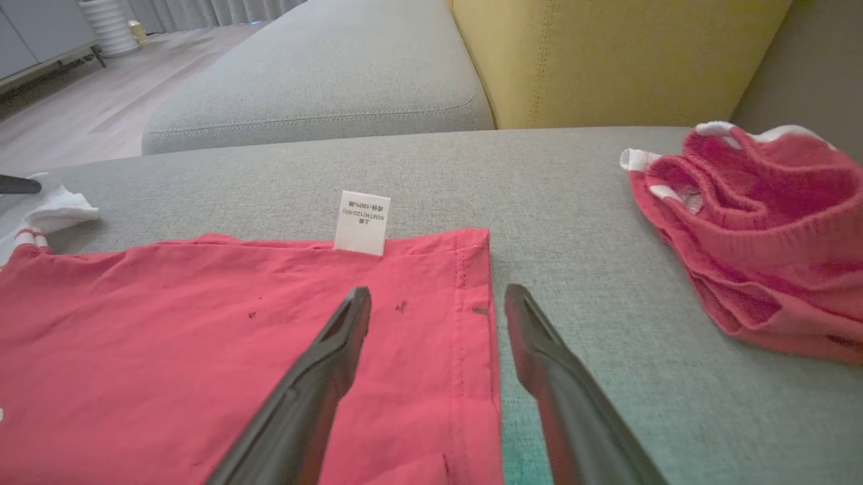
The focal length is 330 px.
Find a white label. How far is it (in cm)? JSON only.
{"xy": [363, 222], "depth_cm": 18.1}
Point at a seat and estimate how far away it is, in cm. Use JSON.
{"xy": [598, 225], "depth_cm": 20.6}
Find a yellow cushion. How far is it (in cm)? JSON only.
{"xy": [607, 54], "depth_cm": 37.5}
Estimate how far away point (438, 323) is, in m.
0.155
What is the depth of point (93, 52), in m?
2.206
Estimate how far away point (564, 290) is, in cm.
17.1
